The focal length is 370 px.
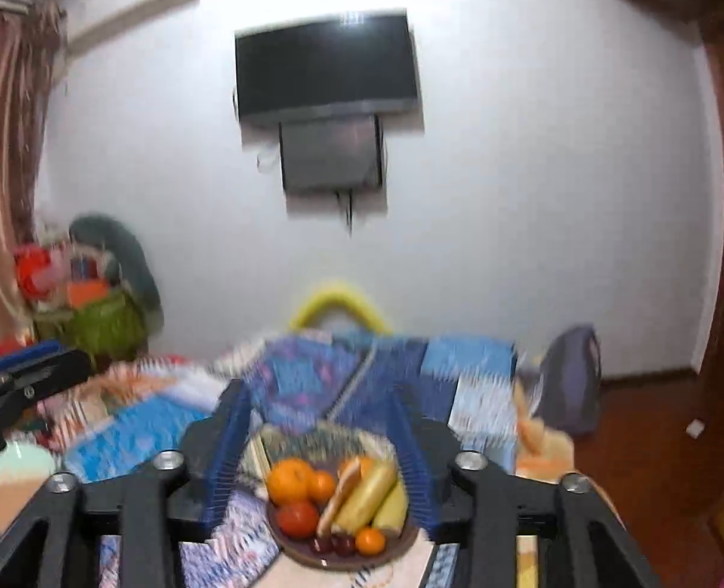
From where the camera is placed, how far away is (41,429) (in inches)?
27.54

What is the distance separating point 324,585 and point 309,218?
1364 millimetres

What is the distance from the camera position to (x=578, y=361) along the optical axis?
51.90 inches

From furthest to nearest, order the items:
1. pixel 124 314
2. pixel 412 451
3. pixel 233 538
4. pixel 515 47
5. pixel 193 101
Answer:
1. pixel 124 314
2. pixel 193 101
3. pixel 515 47
4. pixel 233 538
5. pixel 412 451

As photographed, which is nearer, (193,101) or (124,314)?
(193,101)

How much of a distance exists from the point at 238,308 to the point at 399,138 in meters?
1.033

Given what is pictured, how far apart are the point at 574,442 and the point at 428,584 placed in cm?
131.2

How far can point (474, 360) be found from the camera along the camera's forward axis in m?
0.735

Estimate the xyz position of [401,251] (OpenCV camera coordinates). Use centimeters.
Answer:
(16.2, -17.3, 150.5)

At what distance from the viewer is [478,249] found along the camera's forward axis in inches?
57.86

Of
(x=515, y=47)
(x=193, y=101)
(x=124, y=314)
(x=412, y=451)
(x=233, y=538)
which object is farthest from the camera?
(x=124, y=314)

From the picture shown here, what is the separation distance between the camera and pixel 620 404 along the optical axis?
1462mm

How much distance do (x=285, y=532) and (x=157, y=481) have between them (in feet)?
1.229

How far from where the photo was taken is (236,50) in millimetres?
1247

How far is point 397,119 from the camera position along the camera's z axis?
1.360m

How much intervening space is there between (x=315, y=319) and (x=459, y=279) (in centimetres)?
63.9

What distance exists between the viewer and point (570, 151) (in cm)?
131.2

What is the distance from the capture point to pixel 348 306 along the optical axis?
1565 millimetres

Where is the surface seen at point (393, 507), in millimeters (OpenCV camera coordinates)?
(44, 252, 387)

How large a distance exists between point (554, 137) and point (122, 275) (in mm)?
2043

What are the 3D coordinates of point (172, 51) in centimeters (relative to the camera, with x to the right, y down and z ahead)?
(-86.3, -118.4, 132.2)

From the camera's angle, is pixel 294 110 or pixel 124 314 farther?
pixel 124 314

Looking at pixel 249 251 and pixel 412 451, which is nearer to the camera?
pixel 412 451
